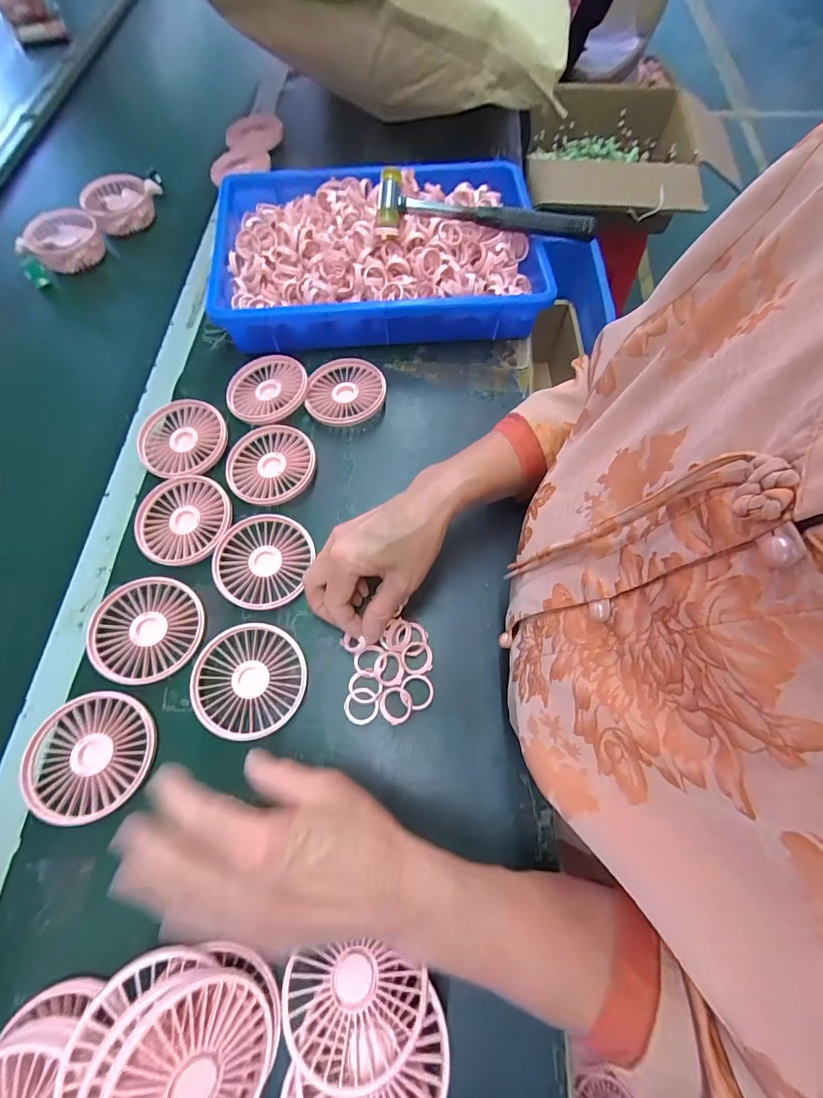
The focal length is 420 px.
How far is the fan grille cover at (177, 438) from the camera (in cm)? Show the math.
Opposite edges: (137, 438), (227, 438)
Real size ≈ 9.2 cm
Size in pixels = 227 - 137 = 90 px
Depth = focal length * real size / size in pixels = 420 * 9.2 / 90 = 42.9 cm
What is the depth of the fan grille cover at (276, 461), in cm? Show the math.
Opposite edges: (225, 465), (316, 465)
Real size ≈ 9.1 cm
Size in pixels = 316 - 225 = 91 px
Depth = focal length * real size / size in pixels = 420 * 9.1 / 91 = 42.0 cm
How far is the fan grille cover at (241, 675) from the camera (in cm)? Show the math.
Opposite edges: (248, 623), (248, 742)
Real size ≈ 9.7 cm
Size in pixels = 742 - 623 = 119 px
Depth = focal length * real size / size in pixels = 420 * 9.7 / 119 = 34.2 cm
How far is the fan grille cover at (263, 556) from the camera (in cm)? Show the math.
Opposite edges: (211, 559), (314, 559)
Real size ≈ 9.4 cm
Size in pixels = 314 - 211 = 103 px
Depth = focal length * real size / size in pixels = 420 * 9.4 / 103 = 38.3 cm
